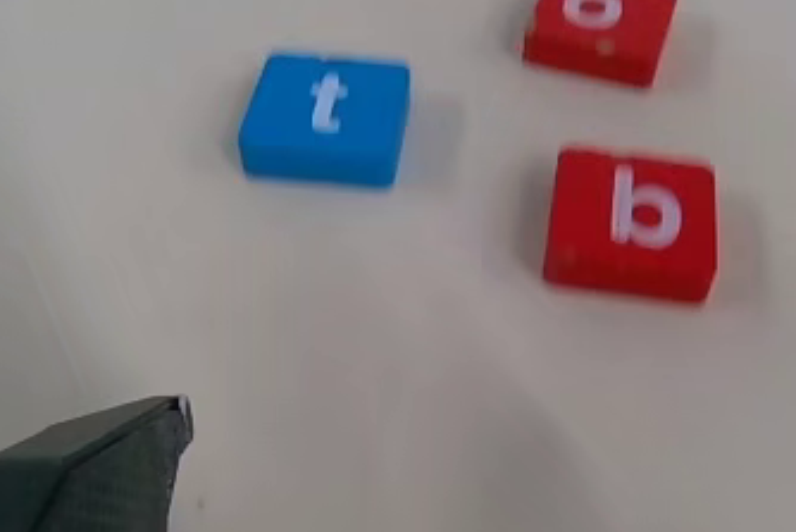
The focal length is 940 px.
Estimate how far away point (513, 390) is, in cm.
17.2
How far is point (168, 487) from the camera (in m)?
0.101
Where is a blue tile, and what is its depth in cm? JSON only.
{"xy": [325, 118], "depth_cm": 19.0}
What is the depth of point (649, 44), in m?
0.213
